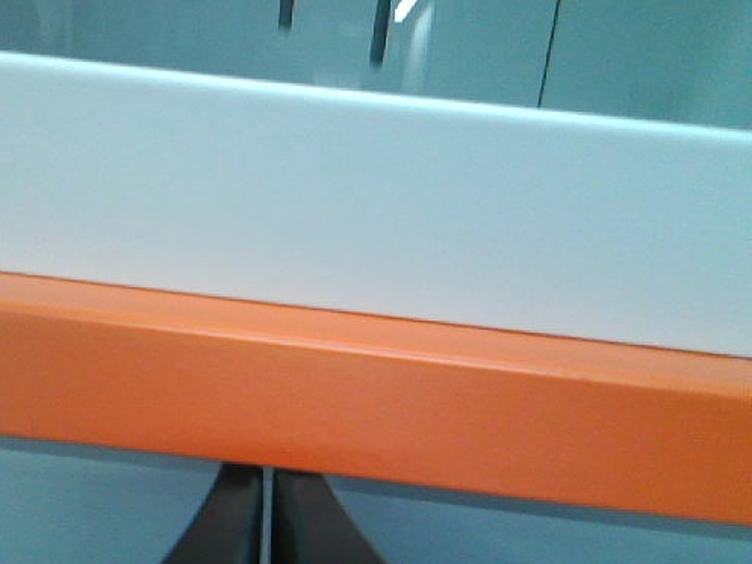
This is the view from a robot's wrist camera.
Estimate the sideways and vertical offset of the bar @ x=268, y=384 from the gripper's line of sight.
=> Left 0 millimeters, up 23 millimeters
